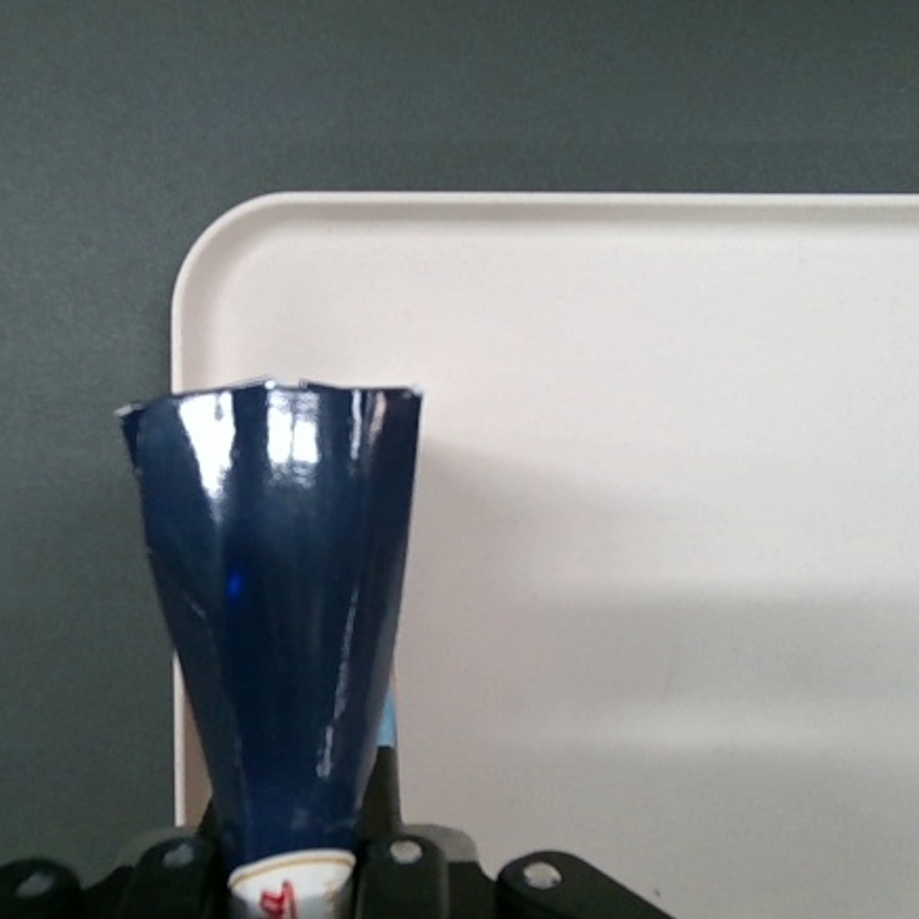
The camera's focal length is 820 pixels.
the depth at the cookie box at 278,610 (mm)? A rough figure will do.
110 millimeters
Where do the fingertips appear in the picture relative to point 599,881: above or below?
above
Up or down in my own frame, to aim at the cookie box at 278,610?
up
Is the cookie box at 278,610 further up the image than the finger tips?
yes
